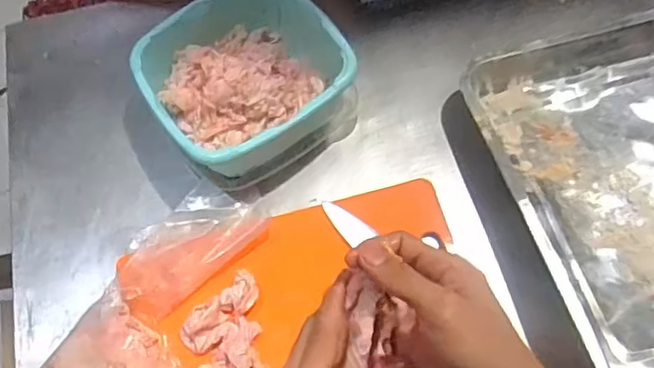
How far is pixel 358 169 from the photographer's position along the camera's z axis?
25.54 inches

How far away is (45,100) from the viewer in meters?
0.69

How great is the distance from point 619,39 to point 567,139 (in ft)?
0.39

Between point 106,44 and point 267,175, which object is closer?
point 267,175

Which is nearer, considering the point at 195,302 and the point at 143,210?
the point at 195,302

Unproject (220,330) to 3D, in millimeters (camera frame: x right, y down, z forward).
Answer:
(-108, 148, 543)

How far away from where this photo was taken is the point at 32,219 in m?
0.61

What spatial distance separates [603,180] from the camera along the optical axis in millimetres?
643

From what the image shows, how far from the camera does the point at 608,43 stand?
0.67 metres

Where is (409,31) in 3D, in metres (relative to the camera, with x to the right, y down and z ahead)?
(0.101, -0.193, 0.773)

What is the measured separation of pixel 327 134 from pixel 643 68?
1.181 feet

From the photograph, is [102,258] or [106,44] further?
[106,44]

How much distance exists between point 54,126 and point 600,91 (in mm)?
638

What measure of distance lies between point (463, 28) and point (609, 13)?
0.512ft

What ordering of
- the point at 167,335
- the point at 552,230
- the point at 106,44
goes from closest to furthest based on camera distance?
the point at 167,335 → the point at 552,230 → the point at 106,44

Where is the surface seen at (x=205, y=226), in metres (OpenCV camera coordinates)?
(-0.129, 0.045, 0.577)

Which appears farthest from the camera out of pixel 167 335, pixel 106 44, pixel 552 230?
pixel 106 44

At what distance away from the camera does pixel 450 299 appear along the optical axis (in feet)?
1.09

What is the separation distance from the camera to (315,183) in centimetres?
63.8

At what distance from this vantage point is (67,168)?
0.65 metres

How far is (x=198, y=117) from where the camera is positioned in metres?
0.62

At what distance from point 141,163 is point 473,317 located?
1.506 ft

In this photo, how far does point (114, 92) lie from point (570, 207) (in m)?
0.54
